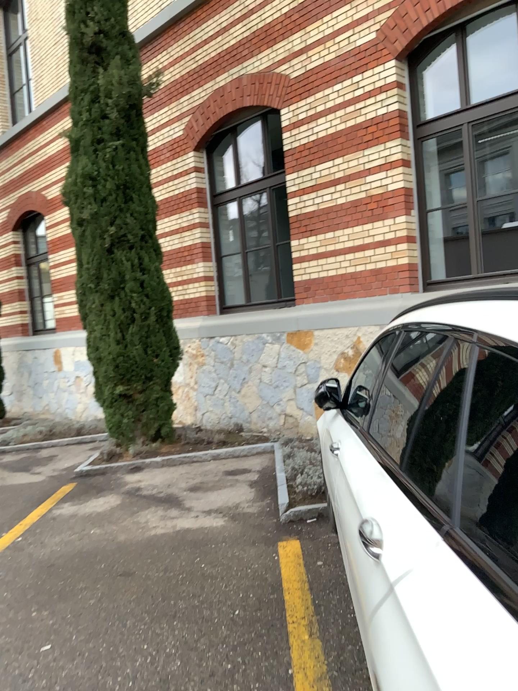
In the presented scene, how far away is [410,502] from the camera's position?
1.30 metres

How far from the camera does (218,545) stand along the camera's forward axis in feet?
13.0

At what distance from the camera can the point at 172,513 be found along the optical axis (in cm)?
478

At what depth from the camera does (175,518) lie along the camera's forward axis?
4637mm

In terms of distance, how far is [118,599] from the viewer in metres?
3.29

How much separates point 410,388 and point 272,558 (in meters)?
2.34

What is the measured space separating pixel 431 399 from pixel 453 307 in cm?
34

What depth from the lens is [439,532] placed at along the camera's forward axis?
1.11 meters

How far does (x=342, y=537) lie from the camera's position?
1.91 meters

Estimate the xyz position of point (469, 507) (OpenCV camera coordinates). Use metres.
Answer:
(0.38, 0.31, 1.04)

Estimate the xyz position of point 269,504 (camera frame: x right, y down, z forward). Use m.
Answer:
(0.10, 1.38, 4.77)

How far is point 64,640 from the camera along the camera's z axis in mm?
2910

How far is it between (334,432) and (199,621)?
129 centimetres

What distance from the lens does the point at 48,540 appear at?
445cm

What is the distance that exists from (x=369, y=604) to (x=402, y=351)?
2.59 ft

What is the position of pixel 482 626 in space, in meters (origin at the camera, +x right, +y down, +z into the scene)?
(0.31, 0.40, 0.79)

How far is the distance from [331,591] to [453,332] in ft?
7.39
